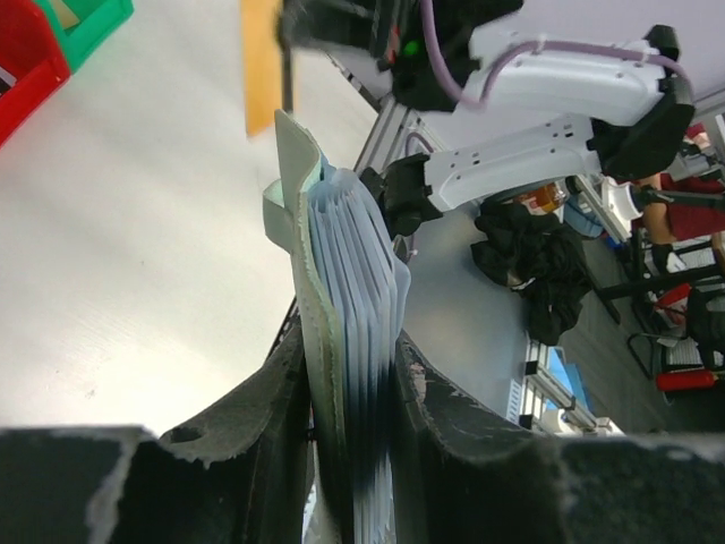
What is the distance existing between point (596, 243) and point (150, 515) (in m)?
4.35

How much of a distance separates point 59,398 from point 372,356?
0.41 meters

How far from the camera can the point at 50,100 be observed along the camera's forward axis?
0.47 m

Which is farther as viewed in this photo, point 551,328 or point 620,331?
point 620,331

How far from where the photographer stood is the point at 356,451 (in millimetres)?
108

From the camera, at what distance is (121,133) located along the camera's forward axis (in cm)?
51.6

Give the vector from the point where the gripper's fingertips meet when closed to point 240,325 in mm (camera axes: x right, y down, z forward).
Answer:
(-135, 42, 406)

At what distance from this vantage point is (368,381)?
0.11 meters

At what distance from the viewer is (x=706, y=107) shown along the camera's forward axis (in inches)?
29.30

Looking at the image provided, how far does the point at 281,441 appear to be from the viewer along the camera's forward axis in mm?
77

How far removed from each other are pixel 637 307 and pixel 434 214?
420.4 centimetres

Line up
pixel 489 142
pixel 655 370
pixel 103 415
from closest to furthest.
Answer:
1. pixel 103 415
2. pixel 489 142
3. pixel 655 370

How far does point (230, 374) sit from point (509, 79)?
1.317ft

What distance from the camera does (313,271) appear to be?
0.11m

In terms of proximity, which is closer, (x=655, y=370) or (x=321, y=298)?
(x=321, y=298)

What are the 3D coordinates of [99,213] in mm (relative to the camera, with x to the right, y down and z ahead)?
(-261, -58, 479)

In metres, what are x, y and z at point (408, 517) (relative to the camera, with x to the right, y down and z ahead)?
(0.008, 0.043, 0.086)

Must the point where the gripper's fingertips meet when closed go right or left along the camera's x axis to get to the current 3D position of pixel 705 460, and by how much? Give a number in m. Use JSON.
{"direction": "right", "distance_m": 0.027}

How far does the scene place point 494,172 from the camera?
57.1 centimetres

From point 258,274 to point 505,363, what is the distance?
0.53 meters

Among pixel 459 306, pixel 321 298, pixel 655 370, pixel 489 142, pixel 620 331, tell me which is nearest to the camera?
pixel 321 298

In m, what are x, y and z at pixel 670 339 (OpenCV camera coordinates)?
(2.595, 0.569, 4.141)

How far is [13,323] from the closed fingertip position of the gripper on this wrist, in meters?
0.39

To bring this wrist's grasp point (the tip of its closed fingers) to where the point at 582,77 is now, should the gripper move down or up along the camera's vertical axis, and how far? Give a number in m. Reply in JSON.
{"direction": "up", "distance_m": 0.188}

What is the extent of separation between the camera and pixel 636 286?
375.2 cm

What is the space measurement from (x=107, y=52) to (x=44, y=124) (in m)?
0.12

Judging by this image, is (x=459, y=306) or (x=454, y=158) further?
(x=459, y=306)
